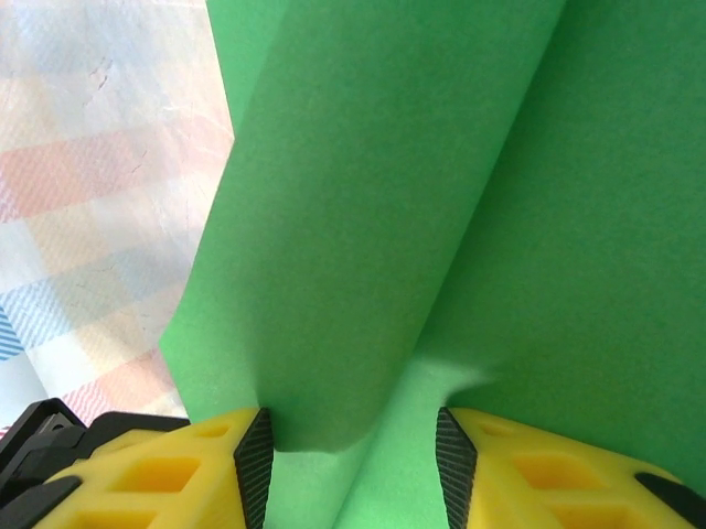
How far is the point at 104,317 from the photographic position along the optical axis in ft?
0.79

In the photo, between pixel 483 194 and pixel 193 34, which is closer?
pixel 483 194

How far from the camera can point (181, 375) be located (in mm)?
99

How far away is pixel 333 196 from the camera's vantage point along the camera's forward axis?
69 millimetres

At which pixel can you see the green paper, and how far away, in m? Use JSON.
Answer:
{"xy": [441, 165], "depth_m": 0.062}

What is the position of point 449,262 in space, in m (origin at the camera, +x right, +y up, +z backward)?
(0.017, 0.001, -0.070)

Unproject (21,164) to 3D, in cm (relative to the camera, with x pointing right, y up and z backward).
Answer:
(-17.6, 5.5, -23.2)

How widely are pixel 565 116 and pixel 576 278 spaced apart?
0.02m

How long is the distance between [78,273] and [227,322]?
19.9 centimetres

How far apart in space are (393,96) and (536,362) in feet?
0.16

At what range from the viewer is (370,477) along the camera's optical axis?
0.10m

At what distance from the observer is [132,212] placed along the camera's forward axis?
0.521ft

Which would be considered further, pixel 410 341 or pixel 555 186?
pixel 410 341

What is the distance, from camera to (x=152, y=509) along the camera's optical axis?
2.28 inches

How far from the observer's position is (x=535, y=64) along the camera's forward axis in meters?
0.05

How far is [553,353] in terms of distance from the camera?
70 millimetres

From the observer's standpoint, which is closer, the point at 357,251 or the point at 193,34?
the point at 357,251

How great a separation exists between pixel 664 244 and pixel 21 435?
19.2cm
